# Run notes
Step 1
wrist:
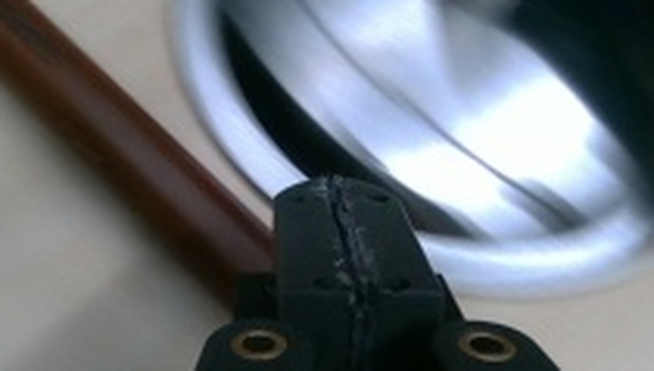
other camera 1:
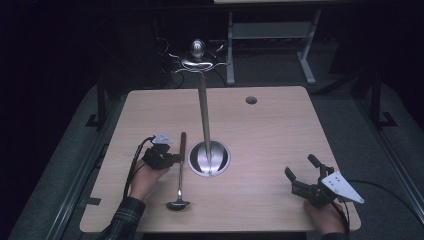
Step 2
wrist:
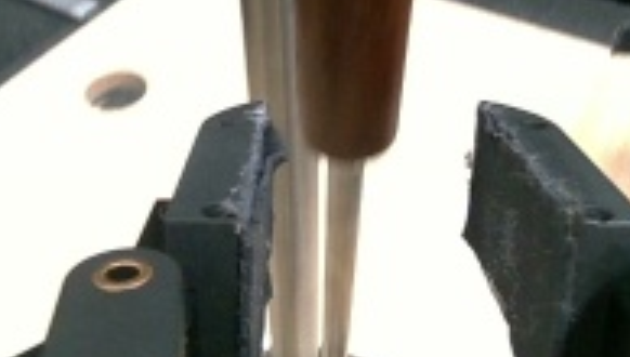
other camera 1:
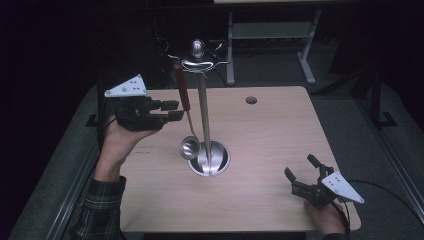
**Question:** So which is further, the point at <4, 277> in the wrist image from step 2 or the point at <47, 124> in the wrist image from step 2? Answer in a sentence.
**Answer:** Between the point at <4, 277> in the wrist image from step 2 and the point at <47, 124> in the wrist image from step 2, the object deeper in the scene is the point at <47, 124> in the wrist image from step 2.

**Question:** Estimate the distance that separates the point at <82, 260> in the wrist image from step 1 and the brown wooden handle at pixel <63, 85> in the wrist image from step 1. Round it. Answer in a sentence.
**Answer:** As the crow flies, the point at <82, 260> in the wrist image from step 1 to the brown wooden handle at pixel <63, 85> in the wrist image from step 1 is 4 cm.

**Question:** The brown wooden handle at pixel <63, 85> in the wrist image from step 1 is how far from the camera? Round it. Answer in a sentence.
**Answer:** Looking through the camera, the brown wooden handle at pixel <63, 85> in the wrist image from step 1 is about 15 cm away.

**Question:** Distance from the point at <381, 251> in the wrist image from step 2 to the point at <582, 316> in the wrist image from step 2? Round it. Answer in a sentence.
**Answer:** The straight-line distance between the point at <582, 316> in the wrist image from step 2 and the point at <381, 251> in the wrist image from step 2 is 38 cm.

